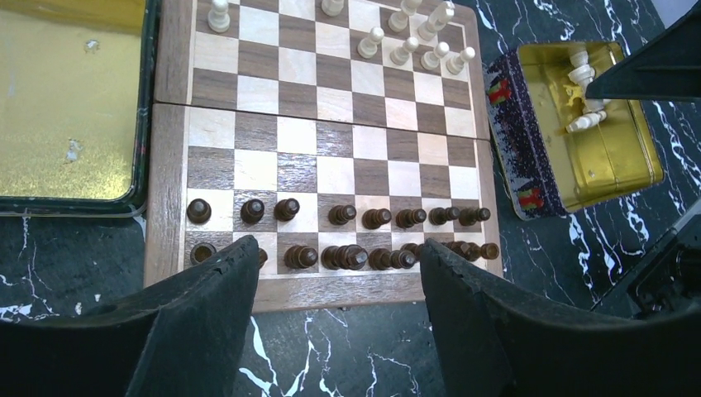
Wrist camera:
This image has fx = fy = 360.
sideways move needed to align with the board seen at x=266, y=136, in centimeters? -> left: 5.5 cm
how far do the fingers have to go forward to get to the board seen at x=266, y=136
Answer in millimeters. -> 125 mm
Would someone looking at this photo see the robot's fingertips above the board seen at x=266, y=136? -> no
